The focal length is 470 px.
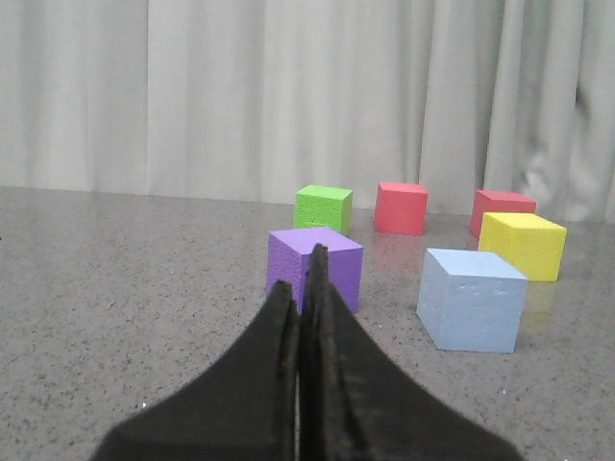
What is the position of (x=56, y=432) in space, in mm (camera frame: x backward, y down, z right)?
(-247, 116, -131)

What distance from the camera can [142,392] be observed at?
0.28 metres

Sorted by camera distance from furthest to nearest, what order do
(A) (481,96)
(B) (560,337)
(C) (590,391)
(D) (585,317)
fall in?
1. (A) (481,96)
2. (D) (585,317)
3. (B) (560,337)
4. (C) (590,391)

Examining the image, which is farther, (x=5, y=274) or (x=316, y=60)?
(x=316, y=60)

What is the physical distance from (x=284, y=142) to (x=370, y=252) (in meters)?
0.28

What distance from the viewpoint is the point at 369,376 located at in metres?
0.07

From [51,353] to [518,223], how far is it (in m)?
0.45

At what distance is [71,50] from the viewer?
71.9 centimetres

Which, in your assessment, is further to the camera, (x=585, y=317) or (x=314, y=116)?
(x=314, y=116)

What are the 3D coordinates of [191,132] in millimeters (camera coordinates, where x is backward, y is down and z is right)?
(-750, -123, -185)

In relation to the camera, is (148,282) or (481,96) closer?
(148,282)

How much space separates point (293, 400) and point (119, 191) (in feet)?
2.46

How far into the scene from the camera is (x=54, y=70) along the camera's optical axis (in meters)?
0.73

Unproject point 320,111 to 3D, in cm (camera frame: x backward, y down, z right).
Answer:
(-75.0, -15.5, 1.9)

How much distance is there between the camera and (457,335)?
1.166 ft

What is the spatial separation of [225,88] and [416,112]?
1.007 ft

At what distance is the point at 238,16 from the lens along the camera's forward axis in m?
0.71

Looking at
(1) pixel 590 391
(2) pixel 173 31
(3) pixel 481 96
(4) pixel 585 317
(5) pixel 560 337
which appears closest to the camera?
(1) pixel 590 391

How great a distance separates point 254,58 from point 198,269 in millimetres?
388

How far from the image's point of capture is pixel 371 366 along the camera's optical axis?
0.07 metres

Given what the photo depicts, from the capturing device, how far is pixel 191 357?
0.32m

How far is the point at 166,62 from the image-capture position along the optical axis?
28.45 inches

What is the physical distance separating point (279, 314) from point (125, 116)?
723mm
